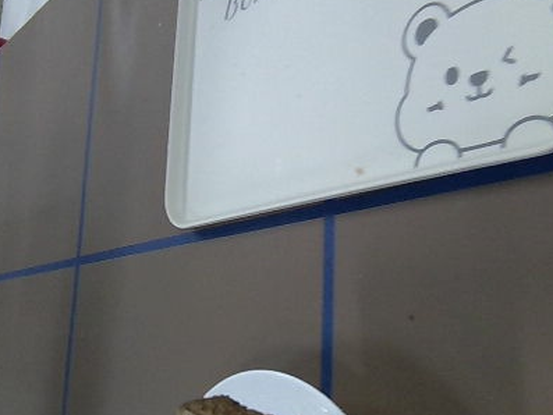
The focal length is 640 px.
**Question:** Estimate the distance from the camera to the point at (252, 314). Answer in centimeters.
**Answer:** about 47.7 cm

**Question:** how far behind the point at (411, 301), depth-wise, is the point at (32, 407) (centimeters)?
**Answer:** about 39.3 cm

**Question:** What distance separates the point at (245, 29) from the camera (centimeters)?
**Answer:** about 55.5 cm

